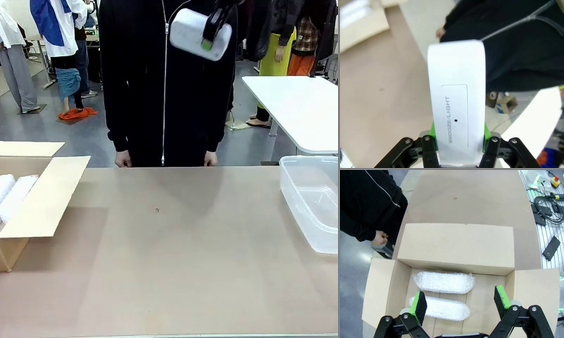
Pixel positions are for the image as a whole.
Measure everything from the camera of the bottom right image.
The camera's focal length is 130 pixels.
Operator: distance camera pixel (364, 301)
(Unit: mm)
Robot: Estimated at 348 millimeters.
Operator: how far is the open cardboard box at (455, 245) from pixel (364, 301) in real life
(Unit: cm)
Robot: Estimated: 37 centimeters.
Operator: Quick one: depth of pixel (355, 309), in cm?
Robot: Roughly 140 centimeters.
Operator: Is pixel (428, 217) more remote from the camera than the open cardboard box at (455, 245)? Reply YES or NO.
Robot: YES
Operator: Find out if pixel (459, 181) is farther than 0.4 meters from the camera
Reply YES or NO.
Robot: YES
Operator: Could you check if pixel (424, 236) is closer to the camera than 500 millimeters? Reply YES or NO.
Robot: YES
